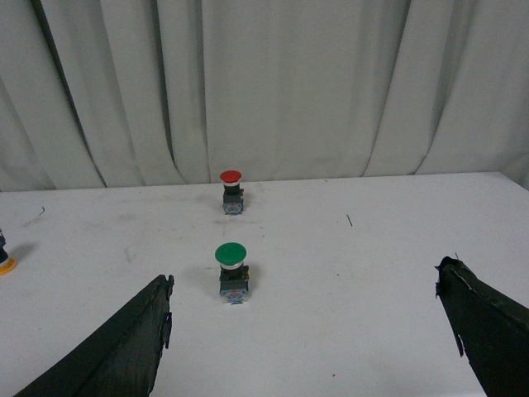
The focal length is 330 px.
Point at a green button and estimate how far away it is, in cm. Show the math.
Pixel: (230, 254)
Endpoints: (215, 253), (245, 253)
Size in the image = 245 − 215 = 30 px
True size ≈ 3.7 cm
Distance from the camera = focal length × true size ÷ size in the image = 330 × 3.7 ÷ 30 = 40.7 cm
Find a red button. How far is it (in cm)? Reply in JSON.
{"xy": [230, 177], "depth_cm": 57.7}
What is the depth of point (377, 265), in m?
0.483
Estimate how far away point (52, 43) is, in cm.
55.0
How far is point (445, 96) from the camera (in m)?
0.614
